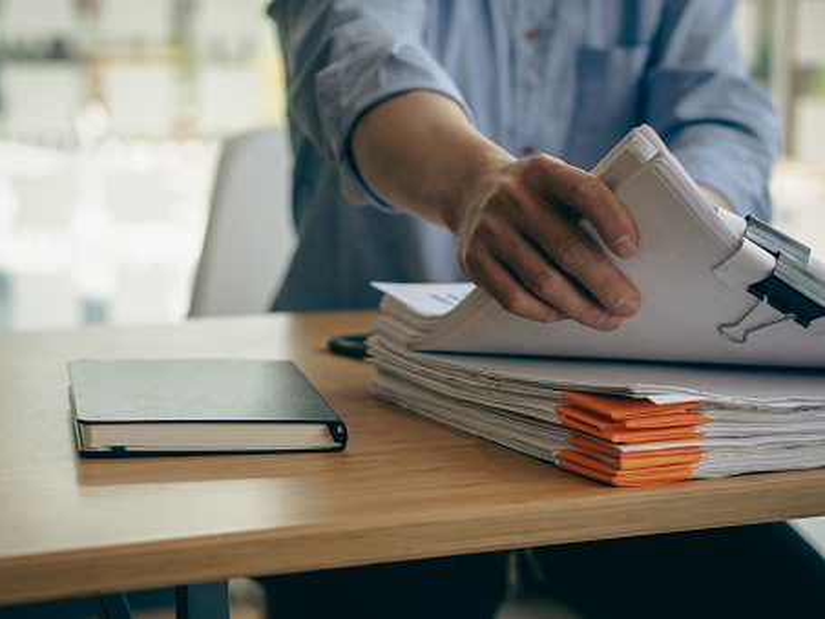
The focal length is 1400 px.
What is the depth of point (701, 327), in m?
0.975
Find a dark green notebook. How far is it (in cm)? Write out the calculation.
Location: (199, 408)
Edges: (72, 400), (342, 422)
Size in the image = sqrt((342 - 72)**2 + (422 - 400)**2) = 271 px
Actual size ~ 19.1 cm
Distance = focal length * actual size / size in the image = 1400 * 19.1 / 271 = 98.7 cm
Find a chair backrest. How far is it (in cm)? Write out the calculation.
Location: (247, 227)
Edges: (229, 313), (267, 128)
Size in the image = sqrt((267 - 229)**2 + (313 - 128)**2) = 189 px
Actual size ~ 28.4 cm
Distance = focal length * actual size / size in the image = 1400 * 28.4 / 189 = 210.4 cm
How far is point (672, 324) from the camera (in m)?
0.975
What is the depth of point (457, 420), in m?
1.036
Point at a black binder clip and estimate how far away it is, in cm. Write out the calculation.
Location: (782, 283)
Edges: (778, 324), (783, 234)
Size in the image = sqrt((783 - 778)**2 + (324 - 234)**2) = 90 px
Actual size ~ 5.8 cm
Distance = focal length * actual size / size in the image = 1400 * 5.8 / 90 = 90.2 cm
